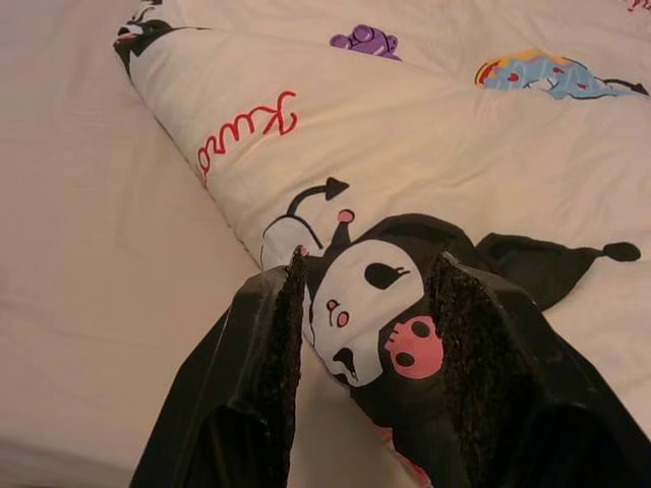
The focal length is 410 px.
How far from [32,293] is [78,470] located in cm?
14.4

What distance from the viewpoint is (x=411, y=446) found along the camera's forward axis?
9.61 inches

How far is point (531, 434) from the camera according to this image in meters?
0.06

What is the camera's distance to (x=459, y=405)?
0.09m

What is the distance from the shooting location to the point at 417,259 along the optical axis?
25.7cm

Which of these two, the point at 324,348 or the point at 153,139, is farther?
the point at 153,139

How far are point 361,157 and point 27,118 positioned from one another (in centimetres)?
37.5

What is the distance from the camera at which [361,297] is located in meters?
0.26

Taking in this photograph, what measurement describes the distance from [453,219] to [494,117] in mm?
104

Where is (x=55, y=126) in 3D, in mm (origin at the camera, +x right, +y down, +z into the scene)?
(-283, -121, 435)

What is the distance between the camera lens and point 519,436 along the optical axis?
0.211 ft

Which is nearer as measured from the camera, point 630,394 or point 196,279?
point 630,394

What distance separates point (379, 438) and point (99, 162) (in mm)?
362

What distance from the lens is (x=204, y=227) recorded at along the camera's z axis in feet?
1.23

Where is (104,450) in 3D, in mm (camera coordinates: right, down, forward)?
(-159, 150, 298)

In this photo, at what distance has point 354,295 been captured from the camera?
0.858 feet

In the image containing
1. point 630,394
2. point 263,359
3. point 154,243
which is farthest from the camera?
point 154,243

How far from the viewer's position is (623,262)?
23.8 cm

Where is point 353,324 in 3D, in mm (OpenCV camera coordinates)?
(17, 52, 259)

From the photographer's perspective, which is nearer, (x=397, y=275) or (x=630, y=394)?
(x=630, y=394)

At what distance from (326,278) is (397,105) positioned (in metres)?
0.15

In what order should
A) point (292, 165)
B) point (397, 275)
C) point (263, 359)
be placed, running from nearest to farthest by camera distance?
1. point (263, 359)
2. point (397, 275)
3. point (292, 165)

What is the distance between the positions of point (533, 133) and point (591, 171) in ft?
0.16
